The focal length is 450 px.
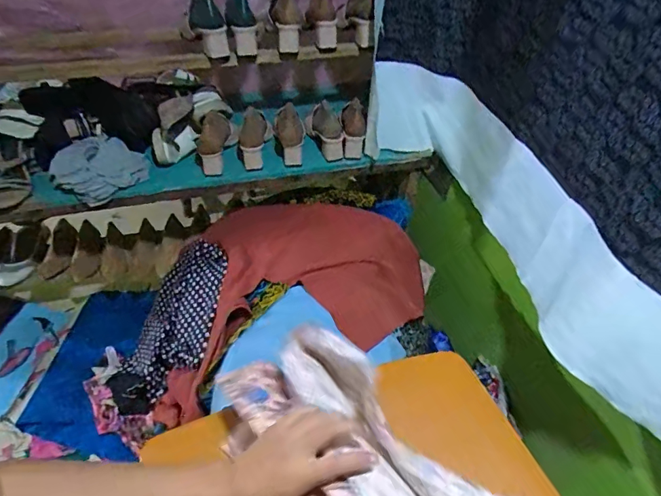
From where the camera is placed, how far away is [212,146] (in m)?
1.099

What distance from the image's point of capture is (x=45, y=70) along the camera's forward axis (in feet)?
3.503

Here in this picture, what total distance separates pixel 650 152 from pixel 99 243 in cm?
145.9

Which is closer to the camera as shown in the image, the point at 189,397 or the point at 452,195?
the point at 189,397

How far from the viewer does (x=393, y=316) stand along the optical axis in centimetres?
96.4

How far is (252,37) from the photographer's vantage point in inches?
40.03

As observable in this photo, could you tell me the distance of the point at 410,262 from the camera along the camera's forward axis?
43.08 inches

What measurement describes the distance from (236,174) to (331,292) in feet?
1.369

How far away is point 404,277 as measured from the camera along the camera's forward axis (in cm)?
104.1

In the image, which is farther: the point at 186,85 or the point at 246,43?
the point at 186,85

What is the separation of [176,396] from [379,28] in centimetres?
99.6

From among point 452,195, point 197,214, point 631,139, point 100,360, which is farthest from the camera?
point 197,214

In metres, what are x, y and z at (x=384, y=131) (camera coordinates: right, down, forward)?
(0.137, -0.296, 1.157)

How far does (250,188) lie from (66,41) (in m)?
0.574

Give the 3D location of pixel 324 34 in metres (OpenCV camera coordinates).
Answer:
(-0.015, -0.492, 1.055)

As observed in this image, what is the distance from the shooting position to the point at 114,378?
4.168 feet

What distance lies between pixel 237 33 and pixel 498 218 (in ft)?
2.316

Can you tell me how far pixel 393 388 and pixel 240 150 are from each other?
0.732 metres

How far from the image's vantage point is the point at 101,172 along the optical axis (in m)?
1.062

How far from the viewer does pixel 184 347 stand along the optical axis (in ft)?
3.550

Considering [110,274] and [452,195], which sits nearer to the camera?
[452,195]

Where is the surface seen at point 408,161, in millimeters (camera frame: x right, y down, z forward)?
(208, -231, 1221)

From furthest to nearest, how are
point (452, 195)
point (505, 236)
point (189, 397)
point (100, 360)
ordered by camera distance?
point (100, 360) > point (452, 195) > point (189, 397) > point (505, 236)
